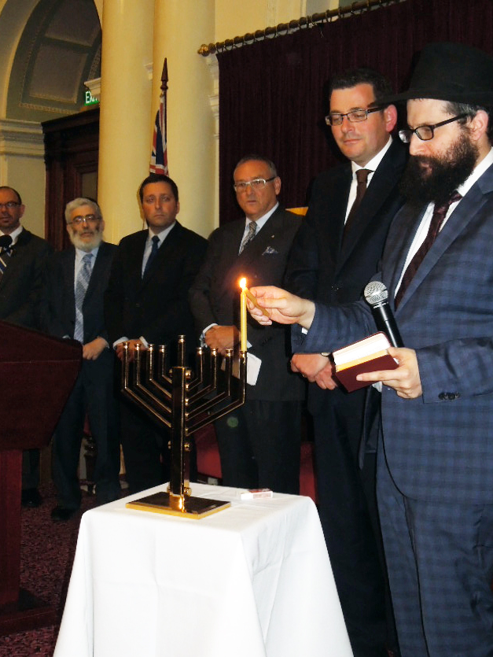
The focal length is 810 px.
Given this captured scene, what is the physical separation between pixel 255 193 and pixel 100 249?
55.7 inches

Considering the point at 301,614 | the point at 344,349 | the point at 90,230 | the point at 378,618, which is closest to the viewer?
the point at 344,349

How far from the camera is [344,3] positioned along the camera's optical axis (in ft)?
15.7

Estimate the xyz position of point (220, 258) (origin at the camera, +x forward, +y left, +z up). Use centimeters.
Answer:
(358, 12, 31)

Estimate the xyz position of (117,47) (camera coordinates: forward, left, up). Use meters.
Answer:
(5.61, 0.90, 1.97)

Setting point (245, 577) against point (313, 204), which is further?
point (313, 204)

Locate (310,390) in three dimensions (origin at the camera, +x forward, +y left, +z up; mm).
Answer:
(2587, -207, -199)

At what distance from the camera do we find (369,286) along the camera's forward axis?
1665mm

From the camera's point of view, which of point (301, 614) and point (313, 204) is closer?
point (301, 614)

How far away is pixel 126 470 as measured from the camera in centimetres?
409

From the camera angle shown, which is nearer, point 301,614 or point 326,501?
point 301,614

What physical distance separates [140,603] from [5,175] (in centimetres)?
707

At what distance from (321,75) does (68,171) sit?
4440 mm

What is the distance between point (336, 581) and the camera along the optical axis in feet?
8.35

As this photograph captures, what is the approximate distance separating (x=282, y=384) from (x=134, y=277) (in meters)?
1.22

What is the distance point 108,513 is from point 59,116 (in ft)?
23.2

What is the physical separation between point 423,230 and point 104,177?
4060 mm

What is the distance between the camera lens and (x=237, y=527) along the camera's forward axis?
180cm

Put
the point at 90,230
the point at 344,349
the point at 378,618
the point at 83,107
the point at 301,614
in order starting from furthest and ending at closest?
the point at 83,107
the point at 90,230
the point at 378,618
the point at 301,614
the point at 344,349

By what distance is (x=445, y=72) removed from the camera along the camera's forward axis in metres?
1.81

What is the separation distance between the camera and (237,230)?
3549 mm

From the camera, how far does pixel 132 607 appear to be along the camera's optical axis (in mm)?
1855

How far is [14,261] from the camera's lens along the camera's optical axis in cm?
490
